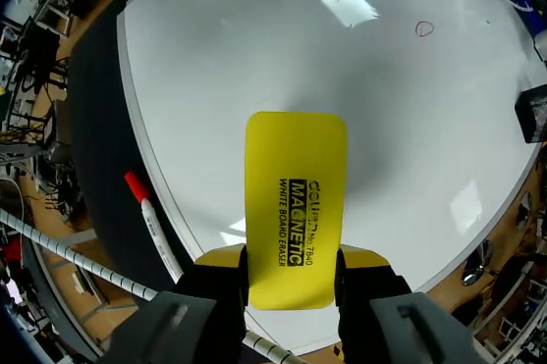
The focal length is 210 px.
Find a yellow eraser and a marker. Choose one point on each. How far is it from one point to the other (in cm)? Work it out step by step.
Yellow eraser: at (297, 153), depth ≈ 8.9 cm
Marker: at (139, 191), depth ≈ 17.6 cm
Gap across the image ≈ 16.9 cm
Depth gap = 17.6 − 8.9 = 8.7 cm
Straight-line distance = √(gap across the image² + depth gap²) = √(16.9² + 8.7²) = 19.0 cm
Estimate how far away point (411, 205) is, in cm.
17.3
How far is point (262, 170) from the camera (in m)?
0.087
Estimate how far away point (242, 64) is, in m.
0.181
